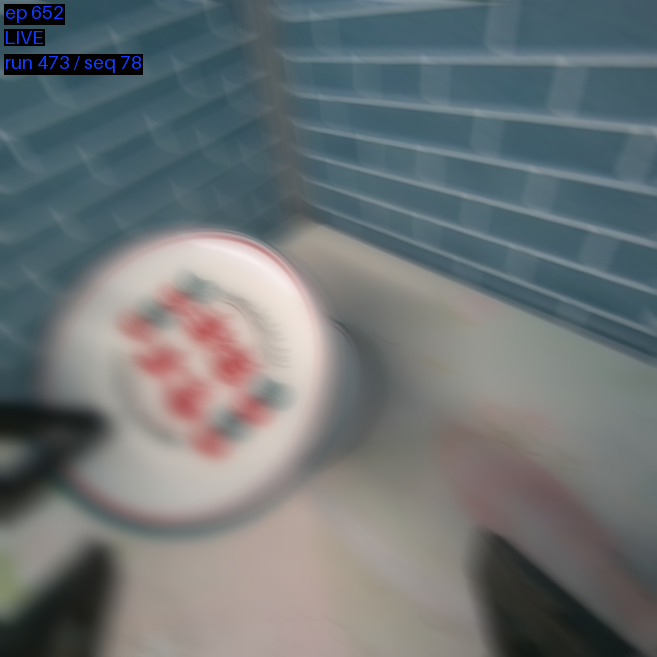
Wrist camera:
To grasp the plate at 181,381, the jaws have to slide left.
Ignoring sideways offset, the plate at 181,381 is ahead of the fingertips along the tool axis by 151 mm.
